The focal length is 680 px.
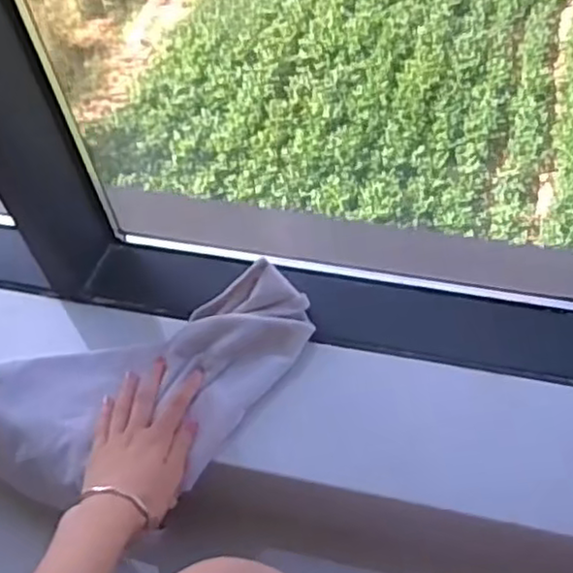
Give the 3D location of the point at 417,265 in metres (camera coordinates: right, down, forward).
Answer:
(0.140, -0.023, 0.727)

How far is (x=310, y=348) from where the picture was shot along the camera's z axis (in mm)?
659

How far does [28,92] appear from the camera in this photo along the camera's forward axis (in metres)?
0.59

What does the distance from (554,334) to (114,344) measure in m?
0.49

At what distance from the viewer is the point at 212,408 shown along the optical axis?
613 millimetres

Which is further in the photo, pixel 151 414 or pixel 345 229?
pixel 345 229

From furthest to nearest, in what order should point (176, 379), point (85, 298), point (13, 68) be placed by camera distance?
point (85, 298) > point (176, 379) > point (13, 68)

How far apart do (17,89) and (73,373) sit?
10.15 inches

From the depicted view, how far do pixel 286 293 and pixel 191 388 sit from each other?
0.13 meters

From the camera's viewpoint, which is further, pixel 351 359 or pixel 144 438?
pixel 351 359

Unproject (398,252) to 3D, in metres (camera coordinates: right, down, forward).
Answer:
(0.121, -0.036, 0.735)

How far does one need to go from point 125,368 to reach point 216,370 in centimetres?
9.5

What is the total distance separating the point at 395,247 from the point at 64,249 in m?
0.34

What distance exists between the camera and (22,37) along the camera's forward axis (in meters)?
0.56

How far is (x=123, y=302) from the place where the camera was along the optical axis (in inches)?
28.62

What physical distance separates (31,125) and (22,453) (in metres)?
0.30

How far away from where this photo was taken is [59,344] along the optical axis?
0.78 m

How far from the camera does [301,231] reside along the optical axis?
74.2 centimetres

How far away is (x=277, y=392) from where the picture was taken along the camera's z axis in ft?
2.11

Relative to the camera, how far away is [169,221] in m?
0.75

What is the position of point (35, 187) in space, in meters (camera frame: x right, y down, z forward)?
(-0.231, -0.090, 0.642)

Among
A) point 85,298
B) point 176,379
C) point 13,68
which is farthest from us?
point 85,298

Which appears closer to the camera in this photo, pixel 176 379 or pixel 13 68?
pixel 13 68
